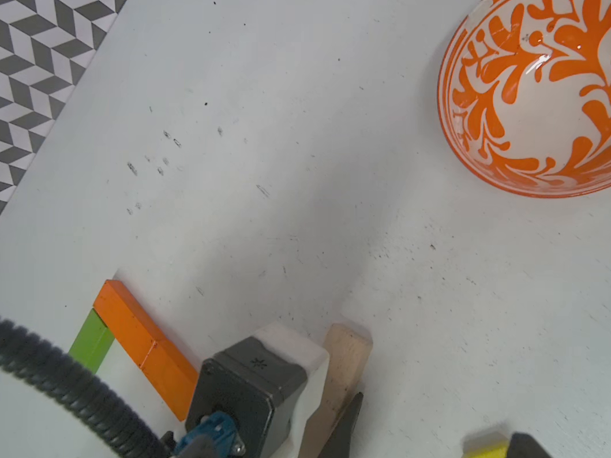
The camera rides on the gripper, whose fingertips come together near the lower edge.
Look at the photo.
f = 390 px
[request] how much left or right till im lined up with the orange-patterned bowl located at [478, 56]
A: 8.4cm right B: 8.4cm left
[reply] A
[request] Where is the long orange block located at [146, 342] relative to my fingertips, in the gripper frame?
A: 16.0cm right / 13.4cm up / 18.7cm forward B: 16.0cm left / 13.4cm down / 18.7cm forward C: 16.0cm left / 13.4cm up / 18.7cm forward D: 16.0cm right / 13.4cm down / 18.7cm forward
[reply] B
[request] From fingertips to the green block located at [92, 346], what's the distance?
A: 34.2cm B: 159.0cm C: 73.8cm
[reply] A
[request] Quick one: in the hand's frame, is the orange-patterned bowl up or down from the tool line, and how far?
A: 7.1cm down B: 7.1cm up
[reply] B
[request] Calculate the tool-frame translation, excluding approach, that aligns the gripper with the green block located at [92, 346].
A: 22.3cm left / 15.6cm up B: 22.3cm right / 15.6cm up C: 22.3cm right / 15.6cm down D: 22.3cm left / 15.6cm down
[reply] D
